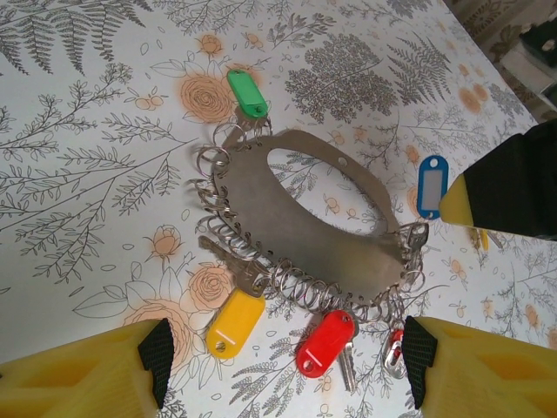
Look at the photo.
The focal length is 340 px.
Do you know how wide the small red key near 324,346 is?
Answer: 0.021 metres
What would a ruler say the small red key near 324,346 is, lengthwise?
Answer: 0.050 metres
